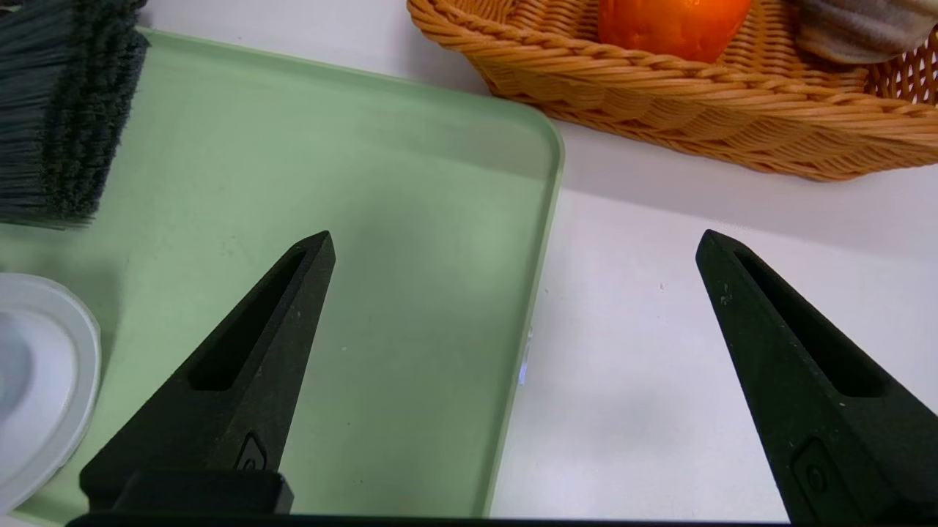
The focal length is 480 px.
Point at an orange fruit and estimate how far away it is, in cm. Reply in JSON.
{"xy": [685, 28], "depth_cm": 22.8}
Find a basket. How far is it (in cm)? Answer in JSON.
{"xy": [770, 110], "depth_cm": 19.6}
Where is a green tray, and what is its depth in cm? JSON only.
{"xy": [281, 148], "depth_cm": 28.2}
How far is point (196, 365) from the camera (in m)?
0.08
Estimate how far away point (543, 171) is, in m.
0.28
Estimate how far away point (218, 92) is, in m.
0.30
